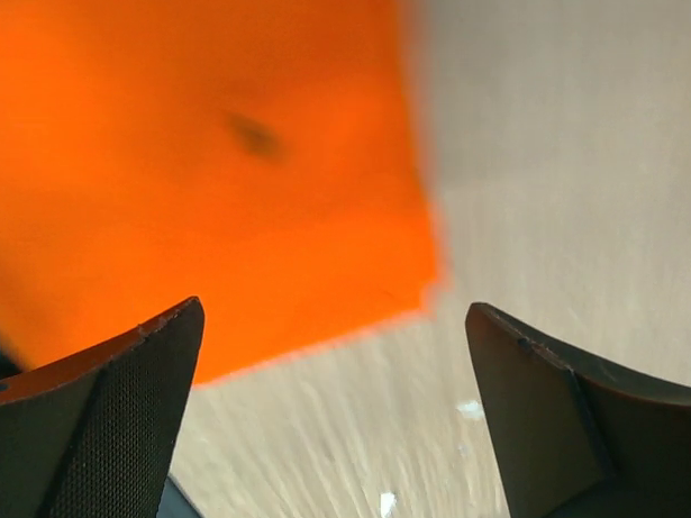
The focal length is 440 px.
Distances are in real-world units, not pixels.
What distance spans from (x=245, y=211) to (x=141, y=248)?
0.187ft

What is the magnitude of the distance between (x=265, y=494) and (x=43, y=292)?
220 mm

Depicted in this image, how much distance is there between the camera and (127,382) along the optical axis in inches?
3.84

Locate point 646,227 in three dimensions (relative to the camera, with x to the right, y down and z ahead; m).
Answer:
(0.178, -0.019, 0.257)

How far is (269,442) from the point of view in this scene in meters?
0.308

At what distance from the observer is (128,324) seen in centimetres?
24.5

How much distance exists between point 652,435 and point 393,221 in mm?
177

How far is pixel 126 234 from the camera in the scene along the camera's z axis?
218mm

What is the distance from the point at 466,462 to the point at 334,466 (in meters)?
0.107

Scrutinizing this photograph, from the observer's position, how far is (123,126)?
0.193 m

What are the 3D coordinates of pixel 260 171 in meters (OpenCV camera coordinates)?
(-0.041, -0.042, 0.210)

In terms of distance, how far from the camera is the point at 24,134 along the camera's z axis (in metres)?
0.189

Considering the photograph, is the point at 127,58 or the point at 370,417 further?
the point at 370,417

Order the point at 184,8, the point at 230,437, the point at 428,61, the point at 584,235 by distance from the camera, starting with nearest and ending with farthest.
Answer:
1. the point at 184,8
2. the point at 428,61
3. the point at 584,235
4. the point at 230,437

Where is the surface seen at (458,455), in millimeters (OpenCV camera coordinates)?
(89, 155, 344)

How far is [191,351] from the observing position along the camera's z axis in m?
0.140

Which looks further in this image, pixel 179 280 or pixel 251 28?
pixel 179 280

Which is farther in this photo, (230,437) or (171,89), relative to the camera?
(230,437)

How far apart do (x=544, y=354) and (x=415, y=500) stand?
32.7 centimetres

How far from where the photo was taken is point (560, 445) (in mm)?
89

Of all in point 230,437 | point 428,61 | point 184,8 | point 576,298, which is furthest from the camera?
point 230,437

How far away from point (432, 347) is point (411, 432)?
0.265 ft

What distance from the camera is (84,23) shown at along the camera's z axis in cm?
17.2
